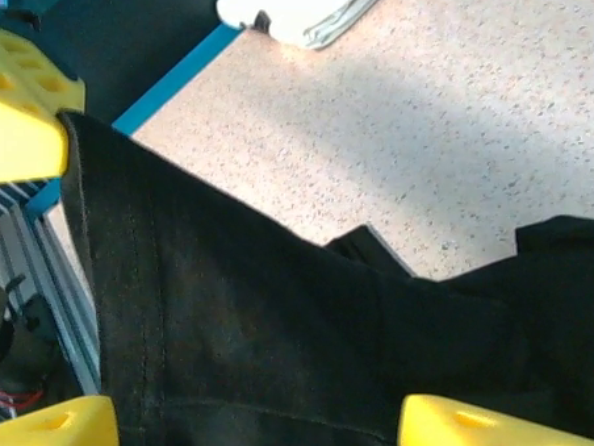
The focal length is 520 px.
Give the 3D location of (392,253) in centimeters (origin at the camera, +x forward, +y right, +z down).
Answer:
(42.9, 7.7, 2.5)

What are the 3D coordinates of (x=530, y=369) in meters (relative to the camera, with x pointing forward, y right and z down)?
(0.304, 0.133, 0.083)

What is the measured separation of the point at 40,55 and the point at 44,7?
552 millimetres

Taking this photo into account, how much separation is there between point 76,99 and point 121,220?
1.97 inches

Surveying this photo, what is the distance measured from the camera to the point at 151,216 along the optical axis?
0.509ft

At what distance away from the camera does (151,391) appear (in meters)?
0.151

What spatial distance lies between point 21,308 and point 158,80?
0.387 metres

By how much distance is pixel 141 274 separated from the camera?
0.496 feet

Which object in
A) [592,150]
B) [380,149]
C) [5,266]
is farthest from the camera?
[5,266]

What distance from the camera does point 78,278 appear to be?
22.86 inches

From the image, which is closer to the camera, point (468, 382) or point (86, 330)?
point (468, 382)

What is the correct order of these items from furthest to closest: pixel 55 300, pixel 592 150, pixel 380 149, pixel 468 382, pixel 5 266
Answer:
1. pixel 5 266
2. pixel 55 300
3. pixel 380 149
4. pixel 592 150
5. pixel 468 382

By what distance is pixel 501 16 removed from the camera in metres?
0.530

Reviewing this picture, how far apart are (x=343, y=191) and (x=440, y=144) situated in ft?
0.312

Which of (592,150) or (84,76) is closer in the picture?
(592,150)

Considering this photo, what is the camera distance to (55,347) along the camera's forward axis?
1.693 feet

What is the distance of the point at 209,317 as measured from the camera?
163 mm

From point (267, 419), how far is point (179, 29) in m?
0.697

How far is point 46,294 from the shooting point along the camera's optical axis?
58.7 cm

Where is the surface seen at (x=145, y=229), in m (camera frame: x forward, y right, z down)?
(0.153, -0.046, 0.002)

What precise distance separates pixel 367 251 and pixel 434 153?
4.47 inches

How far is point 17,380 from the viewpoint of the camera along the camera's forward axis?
0.466 metres

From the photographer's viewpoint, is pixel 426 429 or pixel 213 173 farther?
pixel 213 173
